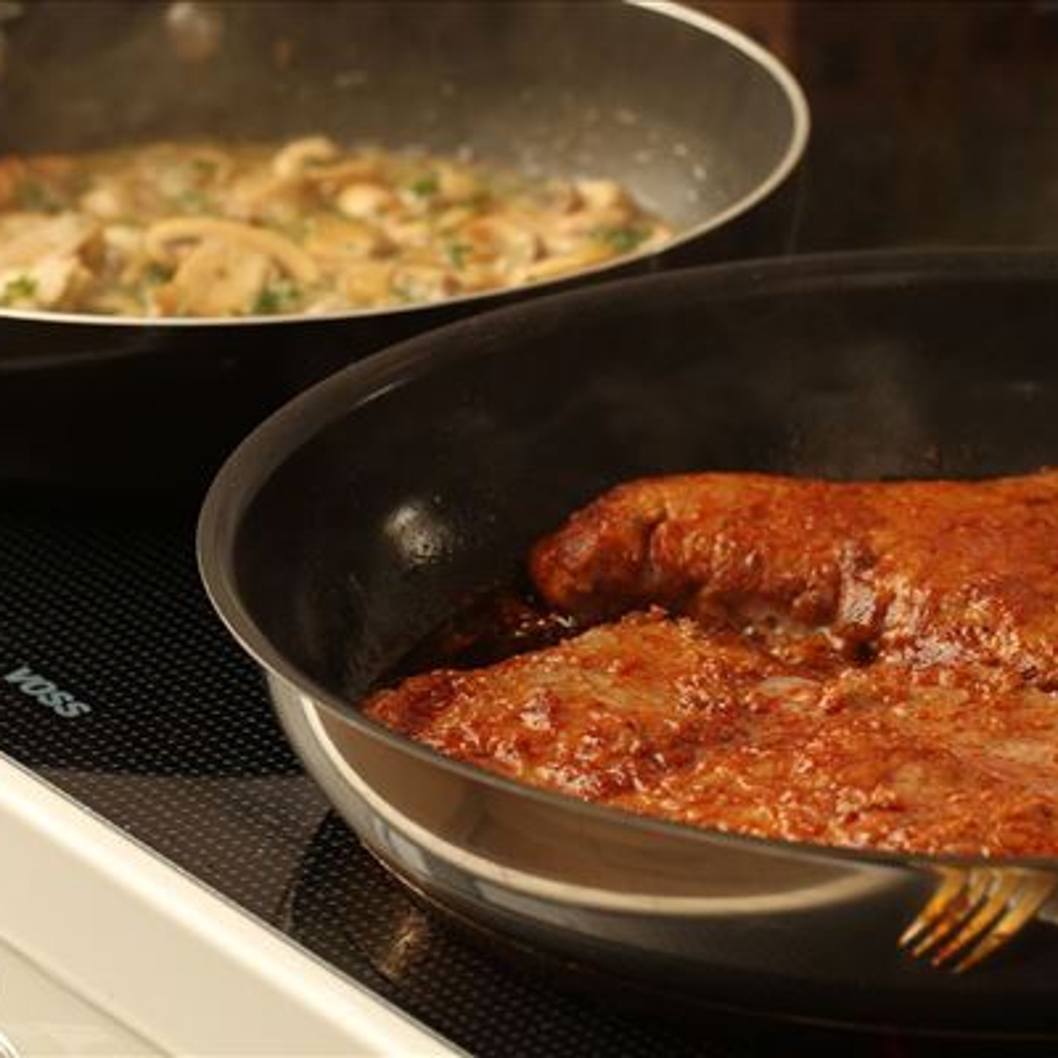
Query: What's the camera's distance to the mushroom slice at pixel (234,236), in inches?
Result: 37.6 inches
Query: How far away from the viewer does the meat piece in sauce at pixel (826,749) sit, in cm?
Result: 70.5 centimeters
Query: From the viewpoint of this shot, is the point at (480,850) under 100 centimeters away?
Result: Yes
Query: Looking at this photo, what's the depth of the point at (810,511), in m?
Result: 0.805 meters
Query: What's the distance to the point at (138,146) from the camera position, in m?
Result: 1.065 meters
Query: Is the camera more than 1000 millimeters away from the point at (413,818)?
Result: No
